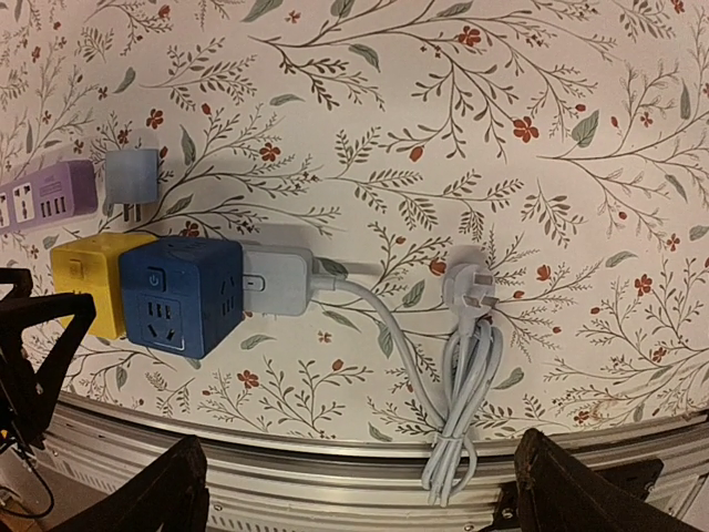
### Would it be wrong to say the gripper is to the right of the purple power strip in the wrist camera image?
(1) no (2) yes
1

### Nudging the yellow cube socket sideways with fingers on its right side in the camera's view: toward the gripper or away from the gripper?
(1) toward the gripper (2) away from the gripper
2

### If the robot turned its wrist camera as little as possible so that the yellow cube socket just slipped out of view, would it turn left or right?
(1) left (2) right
2

